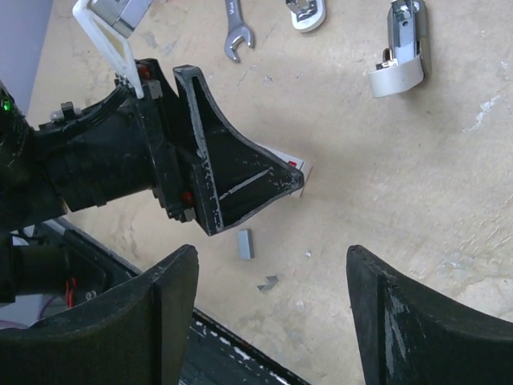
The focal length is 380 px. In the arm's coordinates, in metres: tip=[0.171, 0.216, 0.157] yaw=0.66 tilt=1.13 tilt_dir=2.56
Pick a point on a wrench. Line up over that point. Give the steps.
Wrench: at (240, 32)
Going straight down, the gripper lands at: (392, 256)
Offset right in the image ≈ -0.131 m
Offset up in the image ≈ 0.216 m
Image right, in the arm's axes = (cos(yaw), sin(yaw)) = (cos(0.66), sin(0.66)) = (0.790, 0.613)
Image up, in the arm's axes = (-sin(yaw), cos(yaw)) = (-0.613, 0.790)
Move = offset right × image right + offset up × image up = -0.131 × (0.790, 0.613) + 0.216 × (-0.613, 0.790) = (-0.236, 0.090) m
Goal = tip + move = (0.171, 0.216) + (-0.236, 0.090) = (-0.065, 0.306) m
Distance to move = √((-0.236)² + 0.090²) = 0.253 m
Lined up before the move (within 0.02 m)? 0.253 ≥ 0.02, so no
